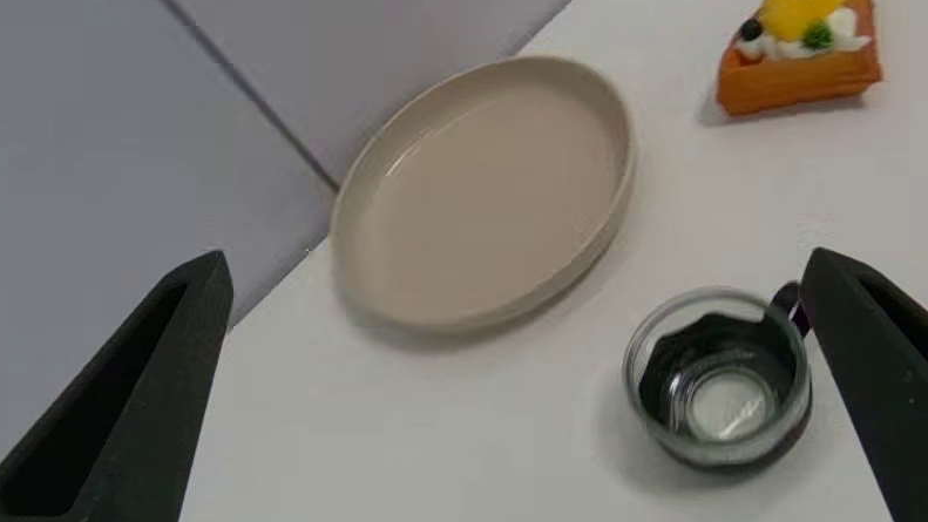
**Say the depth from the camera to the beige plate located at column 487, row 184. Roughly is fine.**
20 in.

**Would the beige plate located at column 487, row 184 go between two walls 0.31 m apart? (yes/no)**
Yes.

